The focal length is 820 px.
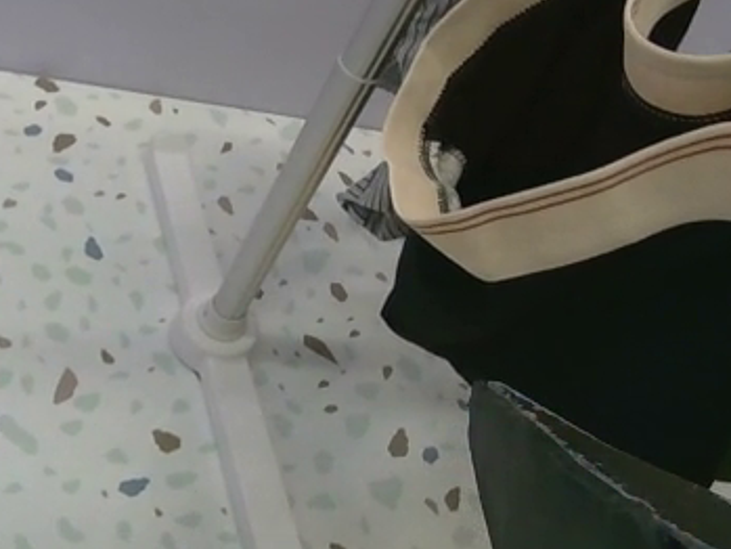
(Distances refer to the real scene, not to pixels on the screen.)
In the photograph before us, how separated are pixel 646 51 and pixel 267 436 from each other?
0.35 m

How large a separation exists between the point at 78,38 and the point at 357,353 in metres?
0.34

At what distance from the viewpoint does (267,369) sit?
0.59 metres

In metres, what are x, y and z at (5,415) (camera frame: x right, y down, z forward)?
(-0.221, 0.087, 0.479)

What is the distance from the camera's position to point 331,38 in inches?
28.06

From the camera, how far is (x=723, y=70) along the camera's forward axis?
0.27 metres

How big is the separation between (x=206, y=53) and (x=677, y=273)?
0.50 meters

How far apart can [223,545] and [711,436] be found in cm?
29.7

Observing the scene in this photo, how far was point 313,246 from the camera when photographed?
0.68m

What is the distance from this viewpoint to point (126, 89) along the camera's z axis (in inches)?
27.52

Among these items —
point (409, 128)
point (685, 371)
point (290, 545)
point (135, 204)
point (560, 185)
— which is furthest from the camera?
point (135, 204)

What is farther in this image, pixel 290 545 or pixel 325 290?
pixel 325 290

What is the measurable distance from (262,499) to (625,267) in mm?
292

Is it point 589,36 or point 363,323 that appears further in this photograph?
point 363,323

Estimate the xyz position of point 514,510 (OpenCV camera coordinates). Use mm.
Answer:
(22, 35, 125)

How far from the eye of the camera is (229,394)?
1.778 ft

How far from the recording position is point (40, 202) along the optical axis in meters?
0.59

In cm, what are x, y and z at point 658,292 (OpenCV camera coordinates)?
(10.5, 0.6, 30.7)

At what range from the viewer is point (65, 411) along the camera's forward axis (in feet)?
1.64

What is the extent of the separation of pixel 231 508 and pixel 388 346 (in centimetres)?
19.6

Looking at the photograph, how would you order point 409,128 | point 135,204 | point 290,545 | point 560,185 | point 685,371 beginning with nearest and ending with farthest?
point 560,185
point 685,371
point 409,128
point 290,545
point 135,204

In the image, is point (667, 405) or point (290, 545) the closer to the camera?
point (667, 405)

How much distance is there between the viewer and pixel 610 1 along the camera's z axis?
0.36 metres
